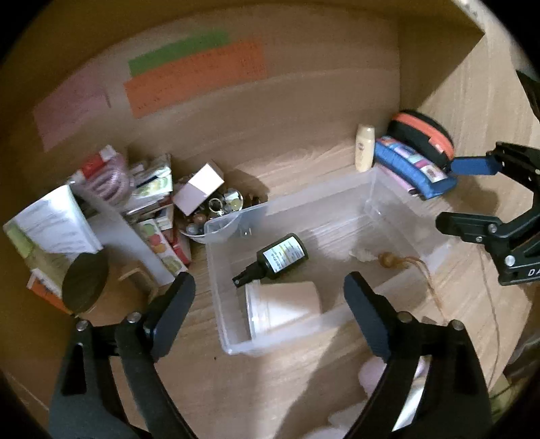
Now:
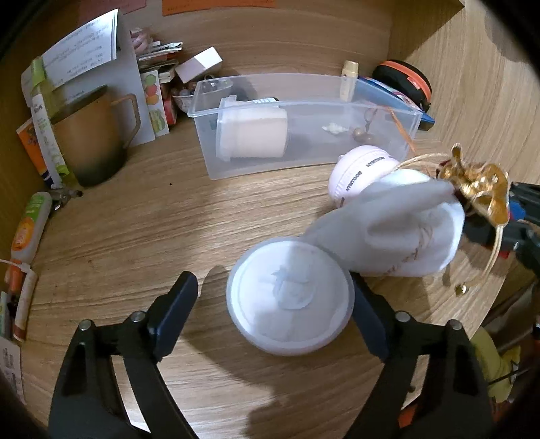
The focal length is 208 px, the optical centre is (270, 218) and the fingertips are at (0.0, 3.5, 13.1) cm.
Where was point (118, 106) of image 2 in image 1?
[129, 278]
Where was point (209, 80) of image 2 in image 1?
[217, 219]
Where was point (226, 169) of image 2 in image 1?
[264, 343]
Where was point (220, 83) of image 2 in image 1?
[229, 220]
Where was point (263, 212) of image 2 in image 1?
[305, 387]
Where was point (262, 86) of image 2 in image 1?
[277, 212]
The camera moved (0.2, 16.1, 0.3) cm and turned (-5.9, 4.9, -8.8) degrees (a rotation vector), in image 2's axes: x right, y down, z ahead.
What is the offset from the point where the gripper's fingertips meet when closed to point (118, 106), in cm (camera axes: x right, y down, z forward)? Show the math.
Same point in image 1: (129, 278)
Lens distortion: too large to triangulate
Estimated depth ≈ 18.1 cm
Right of the camera ≈ -19.2 cm
Down from the camera ≈ -14.2 cm
Offset = (right, down, depth) - fingertips = (-19.2, -14.2, 18.1) - (0.0, 3.5, 13.1) = (-19.2, -17.7, 5.0) cm
Between the fingers? no
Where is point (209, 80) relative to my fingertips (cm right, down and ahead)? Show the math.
Same point in image 1: (217, 219)
Lens distortion: too large to triangulate
Estimated depth ≈ 23.8 cm
Right of the camera ≈ -8.6 cm
Down from the camera ≈ -19.5 cm
Offset = (right, down, depth) - fingertips = (-8.6, -19.5, 23.8) - (0.0, 3.5, 13.1) = (-8.6, -23.0, 10.7) cm
Between the fingers? no
